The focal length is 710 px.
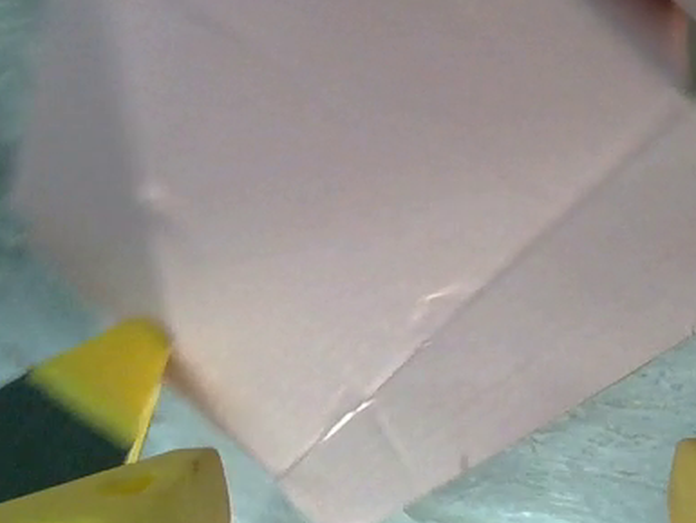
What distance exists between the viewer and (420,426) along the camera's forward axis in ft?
0.652

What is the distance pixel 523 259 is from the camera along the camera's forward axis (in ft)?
0.527

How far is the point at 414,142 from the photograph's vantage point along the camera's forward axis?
0.163 m

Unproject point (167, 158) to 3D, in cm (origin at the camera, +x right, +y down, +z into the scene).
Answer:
(-5.0, -2.9, 20.5)

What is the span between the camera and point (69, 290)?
332 mm

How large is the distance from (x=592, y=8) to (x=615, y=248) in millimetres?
51

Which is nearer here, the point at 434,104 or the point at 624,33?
the point at 624,33

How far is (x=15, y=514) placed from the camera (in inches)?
3.16

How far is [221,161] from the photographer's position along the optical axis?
0.195 metres

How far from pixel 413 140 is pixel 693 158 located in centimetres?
6.2

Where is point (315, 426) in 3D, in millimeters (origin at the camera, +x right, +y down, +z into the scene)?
(-9, 49, 221)

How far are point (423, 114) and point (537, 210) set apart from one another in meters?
0.034

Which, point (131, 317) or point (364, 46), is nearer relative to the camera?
point (364, 46)

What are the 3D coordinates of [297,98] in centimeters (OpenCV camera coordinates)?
(-1.2, -4.0, 17.5)

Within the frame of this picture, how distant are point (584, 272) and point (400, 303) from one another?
0.050 meters

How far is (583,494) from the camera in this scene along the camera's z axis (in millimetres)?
217

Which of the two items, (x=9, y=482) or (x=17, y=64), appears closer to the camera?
(x=9, y=482)

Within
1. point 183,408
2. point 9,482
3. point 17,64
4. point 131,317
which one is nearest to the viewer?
point 9,482

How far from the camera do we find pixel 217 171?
0.197 meters

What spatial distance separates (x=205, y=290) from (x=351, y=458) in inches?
2.63

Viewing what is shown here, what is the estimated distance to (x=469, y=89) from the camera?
0.150 meters

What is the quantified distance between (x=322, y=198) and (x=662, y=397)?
10.4 centimetres

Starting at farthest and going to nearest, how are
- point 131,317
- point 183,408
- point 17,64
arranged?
1. point 183,408
2. point 17,64
3. point 131,317
